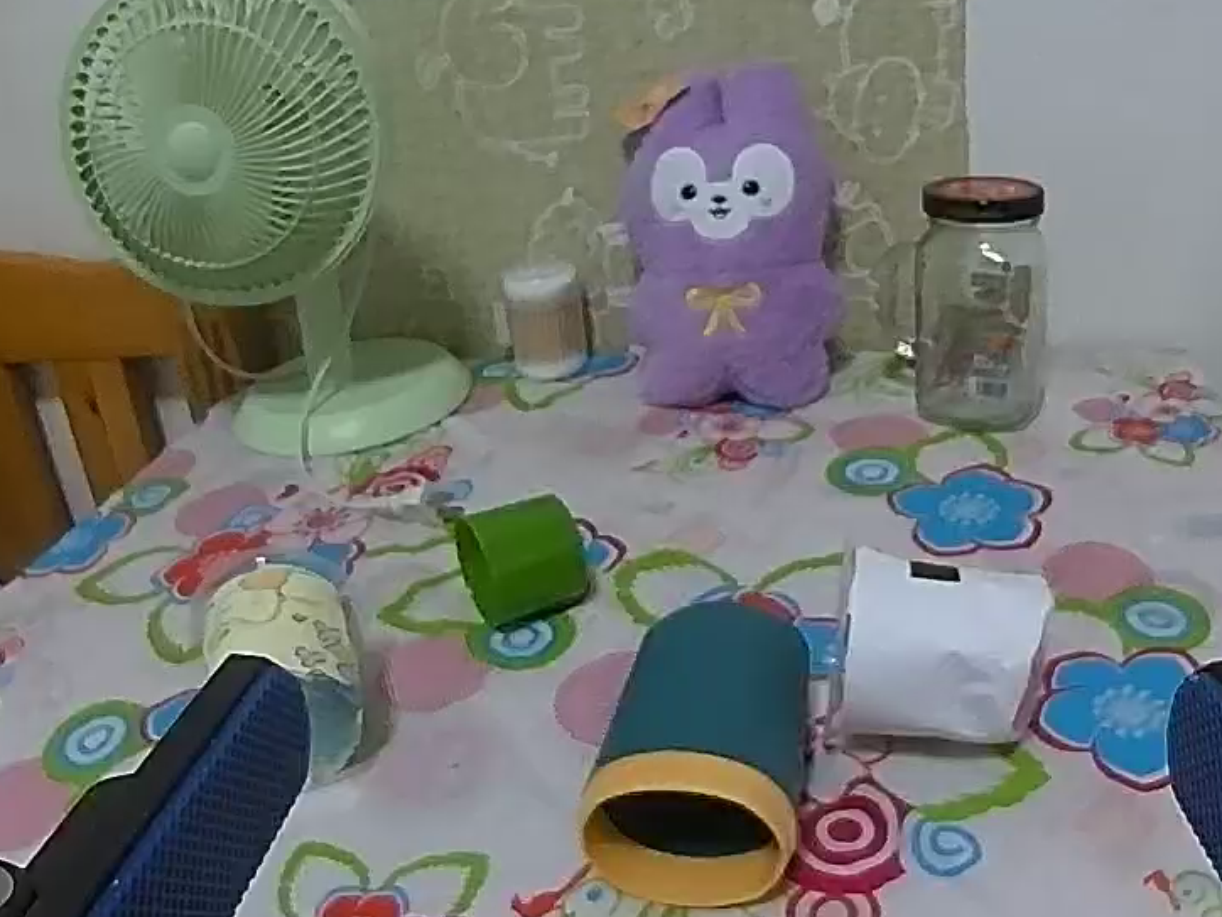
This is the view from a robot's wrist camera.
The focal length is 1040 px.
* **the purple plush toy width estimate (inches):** 4.8
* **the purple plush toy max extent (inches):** 8.6
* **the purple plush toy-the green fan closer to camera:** green fan
